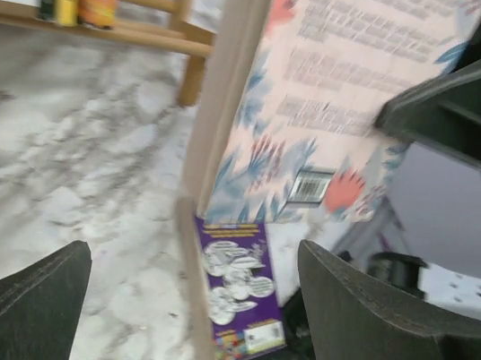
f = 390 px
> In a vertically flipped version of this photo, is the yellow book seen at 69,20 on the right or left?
Left
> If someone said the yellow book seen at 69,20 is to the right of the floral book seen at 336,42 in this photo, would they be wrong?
Yes
